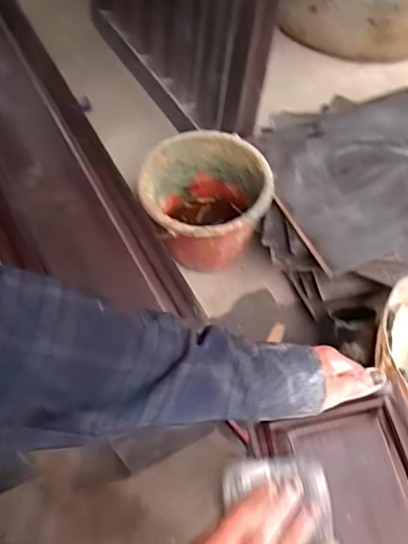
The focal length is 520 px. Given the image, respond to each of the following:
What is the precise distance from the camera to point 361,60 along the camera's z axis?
1.28 m

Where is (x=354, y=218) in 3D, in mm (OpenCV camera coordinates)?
(259, -90, 869)

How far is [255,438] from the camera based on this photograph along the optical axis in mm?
466

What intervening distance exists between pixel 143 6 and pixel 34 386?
0.95 metres

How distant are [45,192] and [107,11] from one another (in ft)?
2.52

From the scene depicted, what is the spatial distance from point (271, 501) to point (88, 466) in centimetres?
47.7

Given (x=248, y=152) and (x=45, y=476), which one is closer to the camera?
(x=45, y=476)

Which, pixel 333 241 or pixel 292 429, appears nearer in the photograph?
pixel 292 429

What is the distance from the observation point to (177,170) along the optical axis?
3.177 ft

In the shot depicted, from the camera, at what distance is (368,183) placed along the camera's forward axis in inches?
35.84

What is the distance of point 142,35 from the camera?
1.16 m

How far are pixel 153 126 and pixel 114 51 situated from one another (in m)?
0.19

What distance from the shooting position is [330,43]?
1253 mm

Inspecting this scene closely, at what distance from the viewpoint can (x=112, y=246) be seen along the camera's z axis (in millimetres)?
591

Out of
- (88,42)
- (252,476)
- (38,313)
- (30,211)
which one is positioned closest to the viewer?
(38,313)

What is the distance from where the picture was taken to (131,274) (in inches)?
23.86

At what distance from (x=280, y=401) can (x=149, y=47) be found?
98.2 cm

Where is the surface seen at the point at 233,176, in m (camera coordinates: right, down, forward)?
(0.058, -0.175, 0.976)

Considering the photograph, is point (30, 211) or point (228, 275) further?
point (228, 275)

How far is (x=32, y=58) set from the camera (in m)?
0.72

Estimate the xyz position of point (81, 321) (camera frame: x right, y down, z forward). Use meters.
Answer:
(-0.083, 0.035, 0.367)

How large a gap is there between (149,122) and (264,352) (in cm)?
91.1

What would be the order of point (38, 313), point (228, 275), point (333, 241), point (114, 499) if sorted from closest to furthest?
point (38, 313), point (114, 499), point (333, 241), point (228, 275)
